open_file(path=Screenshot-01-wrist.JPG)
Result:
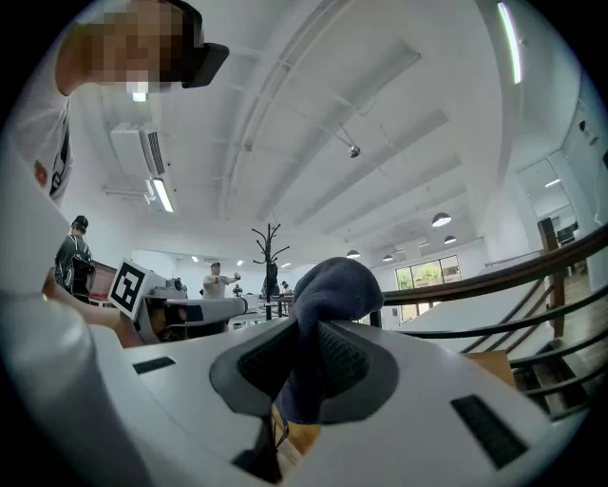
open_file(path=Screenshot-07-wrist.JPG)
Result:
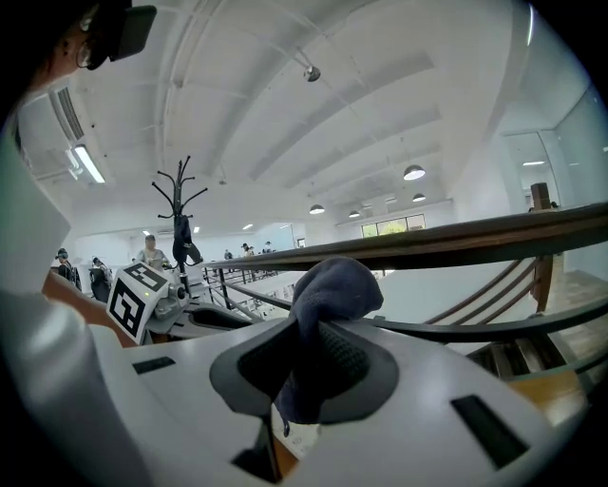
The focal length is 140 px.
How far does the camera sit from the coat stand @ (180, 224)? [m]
Approx. 0.75 m
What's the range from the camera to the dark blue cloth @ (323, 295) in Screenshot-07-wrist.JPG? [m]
Approx. 0.10 m
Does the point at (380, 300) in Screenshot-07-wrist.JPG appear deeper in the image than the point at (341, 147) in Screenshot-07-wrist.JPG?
No
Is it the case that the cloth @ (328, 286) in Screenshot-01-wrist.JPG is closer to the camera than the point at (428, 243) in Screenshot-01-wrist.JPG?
Yes
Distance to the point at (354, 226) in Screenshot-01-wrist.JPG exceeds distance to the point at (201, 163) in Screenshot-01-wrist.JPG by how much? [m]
Approx. 3.55 m
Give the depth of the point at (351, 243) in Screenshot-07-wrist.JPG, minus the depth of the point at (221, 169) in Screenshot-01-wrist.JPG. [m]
-3.05 m
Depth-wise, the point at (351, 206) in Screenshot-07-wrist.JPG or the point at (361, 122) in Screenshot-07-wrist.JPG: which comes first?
The point at (361, 122) in Screenshot-07-wrist.JPG
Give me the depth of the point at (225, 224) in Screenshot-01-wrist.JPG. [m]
Approx. 5.73 m
